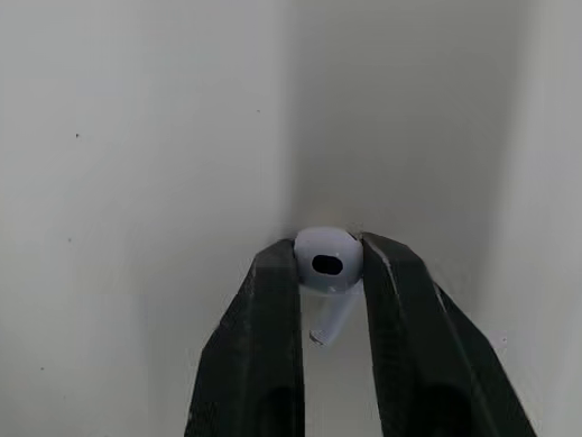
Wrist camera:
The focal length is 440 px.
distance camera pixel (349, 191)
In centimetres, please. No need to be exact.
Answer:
10 cm.
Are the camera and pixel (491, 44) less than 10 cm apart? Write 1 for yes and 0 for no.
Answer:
1
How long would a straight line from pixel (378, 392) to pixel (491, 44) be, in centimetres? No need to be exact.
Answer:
7 cm.
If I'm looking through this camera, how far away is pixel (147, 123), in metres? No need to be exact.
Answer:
0.09 m.
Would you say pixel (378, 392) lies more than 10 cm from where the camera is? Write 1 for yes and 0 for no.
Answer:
0
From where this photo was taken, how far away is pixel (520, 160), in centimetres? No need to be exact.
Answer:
9 cm.
